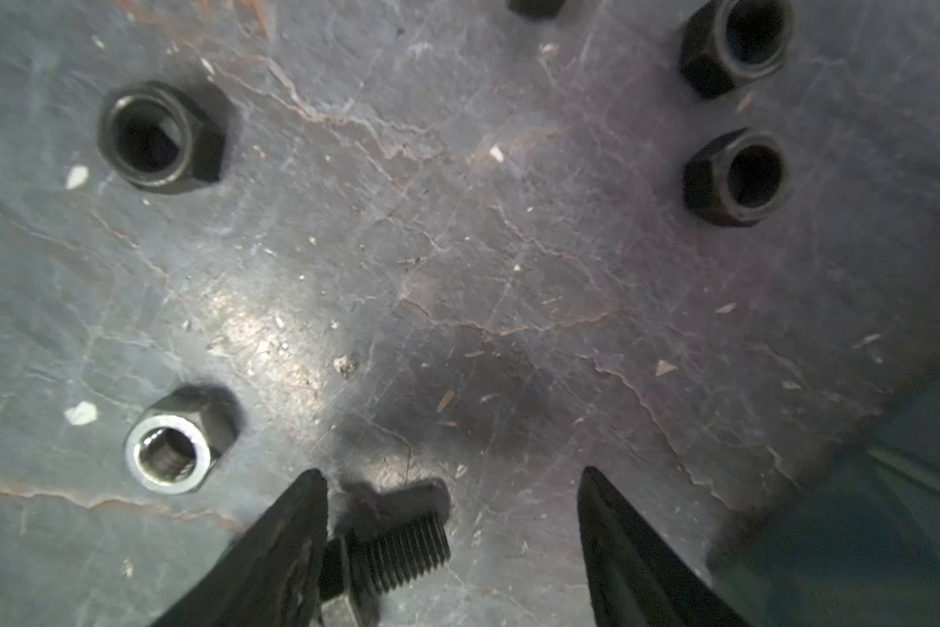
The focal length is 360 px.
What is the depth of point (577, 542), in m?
0.116
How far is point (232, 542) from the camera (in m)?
0.109
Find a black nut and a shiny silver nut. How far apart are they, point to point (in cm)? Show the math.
Black nut: pixel (740, 29), depth ≈ 9.0 cm
Shiny silver nut: pixel (184, 431), depth ≈ 9.3 cm
Difference across the image ≈ 16.8 cm
Depth difference = 9.3 - 9.0 = 0.3 cm
Total distance = sqrt(difference across the image^2 + depth difference^2) = sqrt(16.8^2 + 0.3^2) = 16.8 cm
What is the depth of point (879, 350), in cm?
11.3
